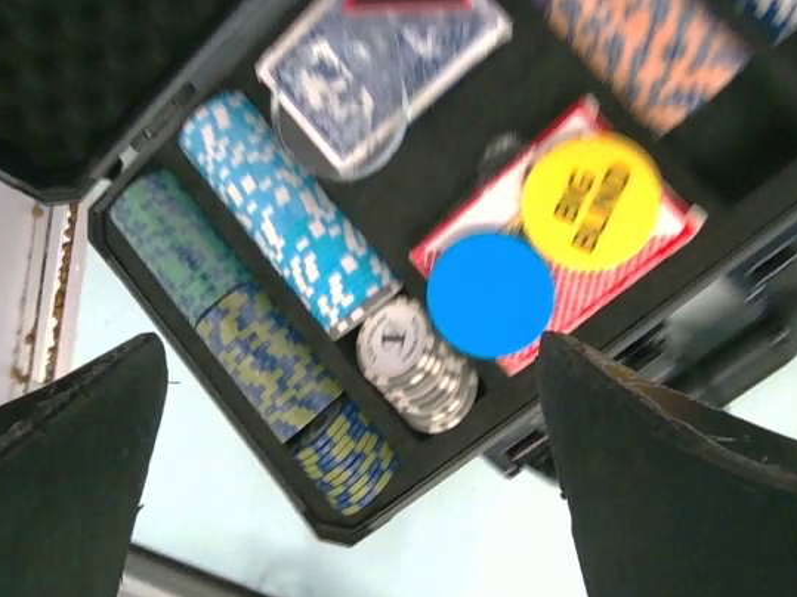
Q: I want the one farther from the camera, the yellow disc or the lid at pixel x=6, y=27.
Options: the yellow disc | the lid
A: the lid
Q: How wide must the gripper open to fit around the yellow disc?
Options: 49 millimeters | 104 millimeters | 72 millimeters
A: 49 millimeters
